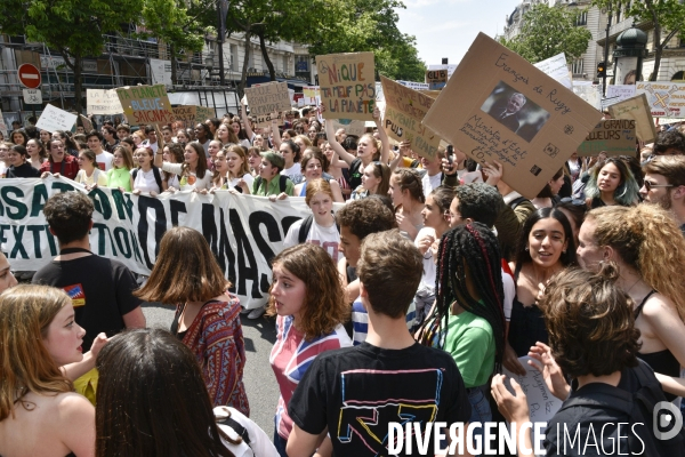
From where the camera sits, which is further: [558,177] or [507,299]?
[558,177]

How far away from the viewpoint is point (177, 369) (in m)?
1.57

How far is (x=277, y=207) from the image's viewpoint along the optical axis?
5672 millimetres

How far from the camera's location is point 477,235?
2.50 meters

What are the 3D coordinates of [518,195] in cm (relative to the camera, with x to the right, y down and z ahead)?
(144, -27, 456)

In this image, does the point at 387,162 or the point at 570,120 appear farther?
the point at 387,162

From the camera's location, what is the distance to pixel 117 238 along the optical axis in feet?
22.6

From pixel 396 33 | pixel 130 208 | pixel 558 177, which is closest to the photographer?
pixel 558 177

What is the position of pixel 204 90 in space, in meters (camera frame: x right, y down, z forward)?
(-5.99, -5.99, 24.33)

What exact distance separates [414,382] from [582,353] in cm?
55

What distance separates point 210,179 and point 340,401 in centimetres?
581

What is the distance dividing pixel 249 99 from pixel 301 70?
218ft

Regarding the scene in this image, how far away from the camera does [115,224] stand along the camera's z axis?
684cm

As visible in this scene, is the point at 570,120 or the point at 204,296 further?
the point at 570,120

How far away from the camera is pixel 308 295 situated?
258cm

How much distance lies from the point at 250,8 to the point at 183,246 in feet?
109

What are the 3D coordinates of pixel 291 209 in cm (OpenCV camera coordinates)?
(-51, -19, 562)

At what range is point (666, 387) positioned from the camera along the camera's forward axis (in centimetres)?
229

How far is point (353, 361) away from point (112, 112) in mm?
14211

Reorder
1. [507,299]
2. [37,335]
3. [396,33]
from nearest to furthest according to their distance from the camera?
1. [37,335]
2. [507,299]
3. [396,33]

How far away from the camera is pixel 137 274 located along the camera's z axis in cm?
700

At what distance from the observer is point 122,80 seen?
107 feet

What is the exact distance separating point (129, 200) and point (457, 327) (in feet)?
17.5
